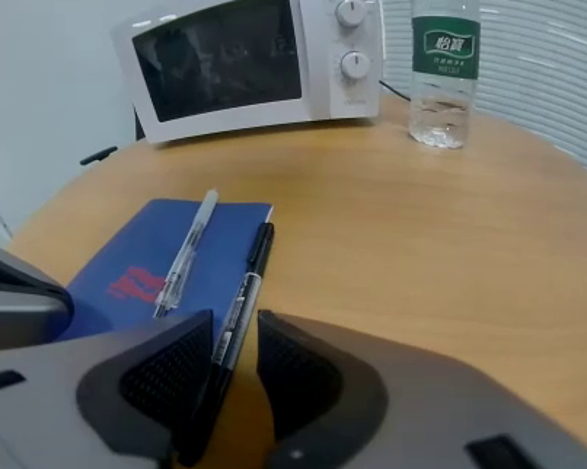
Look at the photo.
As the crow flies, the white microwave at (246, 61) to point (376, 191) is 10.4 inches.
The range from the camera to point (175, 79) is 10.7 inches.
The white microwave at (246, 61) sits 10.4 inches from the camera.
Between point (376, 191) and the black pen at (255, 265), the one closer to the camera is the black pen at (255, 265).
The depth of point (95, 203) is 9.1 inches.
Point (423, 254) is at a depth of 6.0 inches.
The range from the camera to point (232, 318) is 5.1 inches.
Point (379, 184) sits 8.6 inches from the camera.
